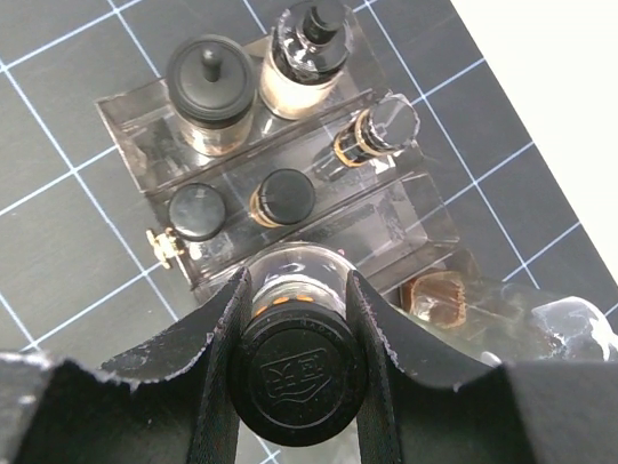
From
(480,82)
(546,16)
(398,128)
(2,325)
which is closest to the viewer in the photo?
(398,128)

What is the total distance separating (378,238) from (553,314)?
195mm

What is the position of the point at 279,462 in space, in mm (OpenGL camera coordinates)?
(-28, -217, -424)

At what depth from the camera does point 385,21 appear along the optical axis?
44.7 cm

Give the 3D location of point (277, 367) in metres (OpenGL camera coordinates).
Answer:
(-0.007, -0.030, -0.099)

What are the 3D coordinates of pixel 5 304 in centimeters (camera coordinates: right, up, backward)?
(-25.9, -6.2, -37.8)

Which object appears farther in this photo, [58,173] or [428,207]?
[428,207]

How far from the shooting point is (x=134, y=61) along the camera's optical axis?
1.309ft

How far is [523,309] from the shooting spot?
0.29 m

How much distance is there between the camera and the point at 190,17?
409 millimetres

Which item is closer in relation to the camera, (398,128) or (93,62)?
(398,128)

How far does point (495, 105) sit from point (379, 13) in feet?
0.51

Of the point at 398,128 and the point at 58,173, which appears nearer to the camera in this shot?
the point at 398,128

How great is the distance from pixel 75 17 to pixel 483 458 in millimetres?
465

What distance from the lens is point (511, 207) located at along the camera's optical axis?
475mm

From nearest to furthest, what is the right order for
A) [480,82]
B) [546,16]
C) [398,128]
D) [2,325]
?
[398,128] → [2,325] → [546,16] → [480,82]

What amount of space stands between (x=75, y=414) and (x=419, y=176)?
0.41m

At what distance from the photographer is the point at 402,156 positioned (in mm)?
432

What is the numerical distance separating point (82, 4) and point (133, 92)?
0.11m

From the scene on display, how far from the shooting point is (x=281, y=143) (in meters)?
0.42

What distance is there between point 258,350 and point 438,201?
0.34m

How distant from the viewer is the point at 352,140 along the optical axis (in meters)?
0.38

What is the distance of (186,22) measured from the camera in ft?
1.34
